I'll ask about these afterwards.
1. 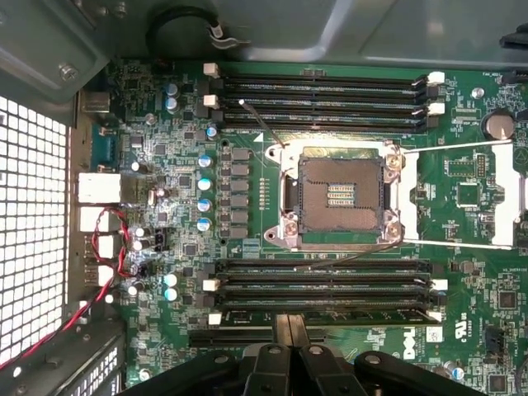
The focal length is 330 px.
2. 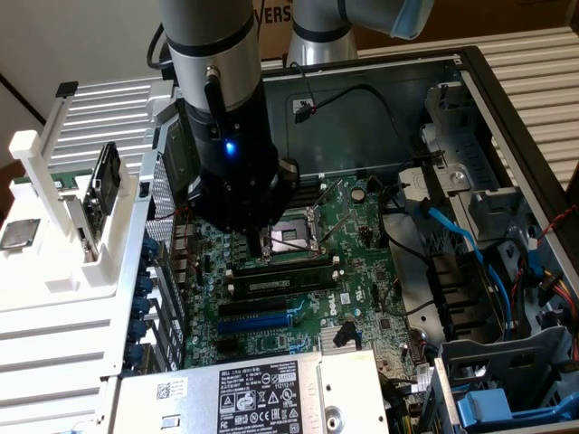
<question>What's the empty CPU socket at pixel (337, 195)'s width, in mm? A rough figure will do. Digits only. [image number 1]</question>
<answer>58</answer>
